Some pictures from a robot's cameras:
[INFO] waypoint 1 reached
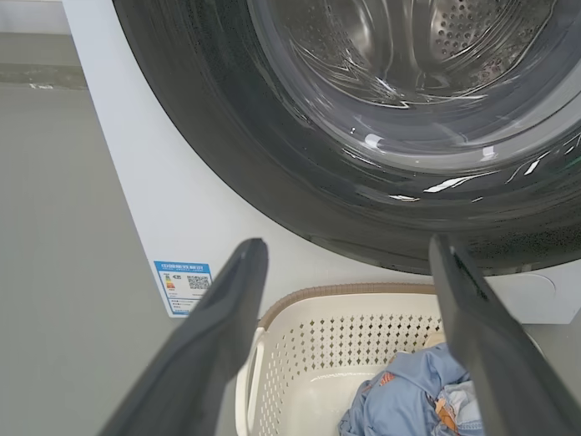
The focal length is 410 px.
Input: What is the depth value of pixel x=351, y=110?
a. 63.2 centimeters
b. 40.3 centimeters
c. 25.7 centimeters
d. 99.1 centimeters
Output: b.
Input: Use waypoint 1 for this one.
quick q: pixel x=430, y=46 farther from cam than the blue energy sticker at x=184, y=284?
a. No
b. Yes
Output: a.
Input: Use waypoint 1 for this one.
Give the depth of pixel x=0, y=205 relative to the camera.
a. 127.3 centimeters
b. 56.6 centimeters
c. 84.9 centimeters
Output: c.
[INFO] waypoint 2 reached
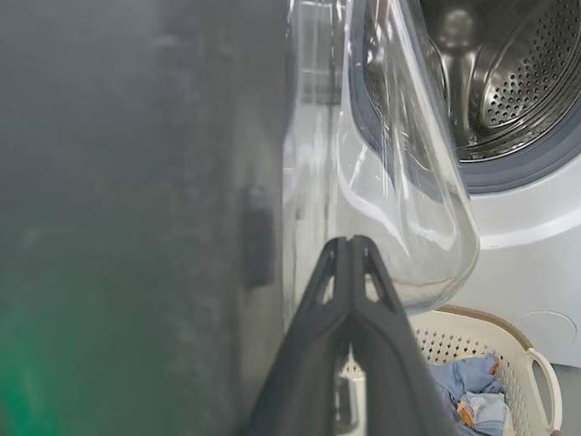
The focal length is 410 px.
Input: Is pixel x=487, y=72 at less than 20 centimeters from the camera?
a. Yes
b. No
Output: b.
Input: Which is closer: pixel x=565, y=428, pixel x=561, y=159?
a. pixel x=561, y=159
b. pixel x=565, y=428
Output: a.
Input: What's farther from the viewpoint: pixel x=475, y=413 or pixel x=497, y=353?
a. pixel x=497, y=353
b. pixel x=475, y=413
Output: a.
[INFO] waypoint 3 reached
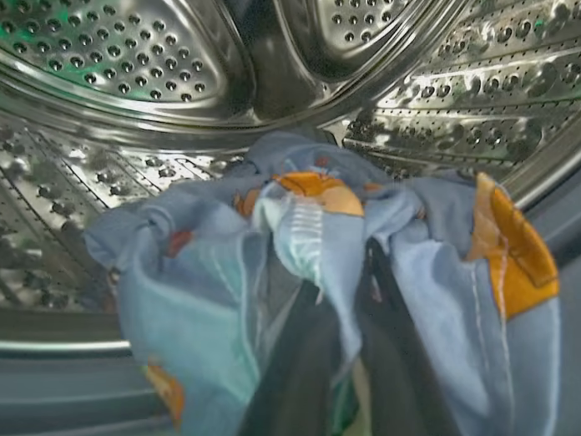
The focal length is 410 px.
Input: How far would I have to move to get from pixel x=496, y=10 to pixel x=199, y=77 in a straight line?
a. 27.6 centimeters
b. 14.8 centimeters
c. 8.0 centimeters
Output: a.
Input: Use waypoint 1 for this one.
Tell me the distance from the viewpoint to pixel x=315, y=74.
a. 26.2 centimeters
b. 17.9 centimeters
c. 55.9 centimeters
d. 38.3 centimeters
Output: d.
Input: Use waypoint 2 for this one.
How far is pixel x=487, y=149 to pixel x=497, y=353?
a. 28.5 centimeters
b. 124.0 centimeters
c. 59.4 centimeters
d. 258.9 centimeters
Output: a.
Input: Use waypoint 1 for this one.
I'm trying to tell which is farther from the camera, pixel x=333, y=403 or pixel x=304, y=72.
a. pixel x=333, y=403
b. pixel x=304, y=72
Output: a.
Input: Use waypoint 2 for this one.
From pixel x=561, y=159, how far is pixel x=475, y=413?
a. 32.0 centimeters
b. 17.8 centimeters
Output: a.
